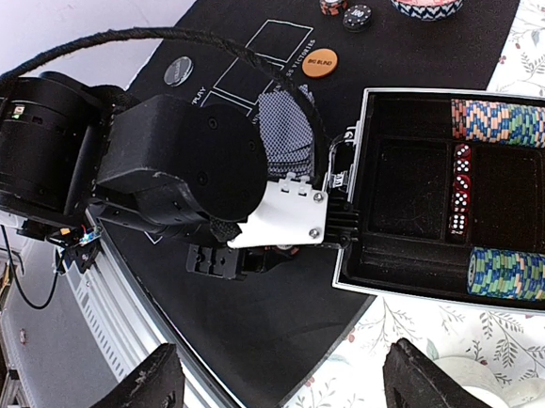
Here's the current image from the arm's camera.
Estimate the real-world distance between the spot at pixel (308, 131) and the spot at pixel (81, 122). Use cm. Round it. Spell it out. Twenty-three centimetres.
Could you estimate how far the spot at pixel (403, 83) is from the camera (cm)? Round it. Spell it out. Thirty-three centimetres.
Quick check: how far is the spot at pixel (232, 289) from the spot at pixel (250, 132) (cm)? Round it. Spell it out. Twenty-three centimetres.
